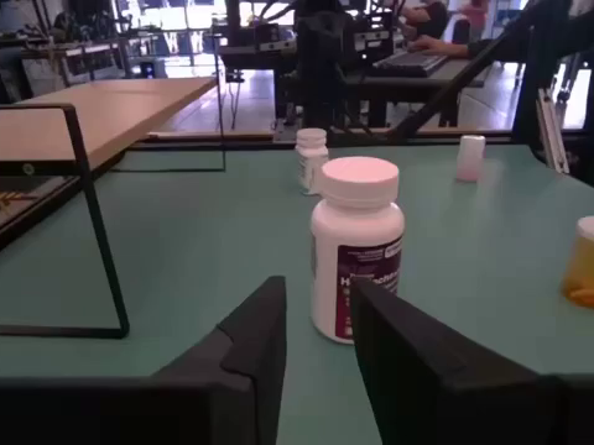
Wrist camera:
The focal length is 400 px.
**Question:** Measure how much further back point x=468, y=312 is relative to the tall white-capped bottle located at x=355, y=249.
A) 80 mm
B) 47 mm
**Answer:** A) 80 mm

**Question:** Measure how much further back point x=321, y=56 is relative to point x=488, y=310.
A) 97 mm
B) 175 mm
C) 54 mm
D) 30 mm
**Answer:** B) 175 mm

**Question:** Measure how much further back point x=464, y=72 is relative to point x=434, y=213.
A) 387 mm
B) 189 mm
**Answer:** B) 189 mm

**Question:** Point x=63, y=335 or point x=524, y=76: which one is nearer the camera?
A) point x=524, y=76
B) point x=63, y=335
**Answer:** B) point x=63, y=335

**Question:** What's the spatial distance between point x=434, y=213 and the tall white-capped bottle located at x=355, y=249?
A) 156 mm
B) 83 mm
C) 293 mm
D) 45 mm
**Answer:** C) 293 mm

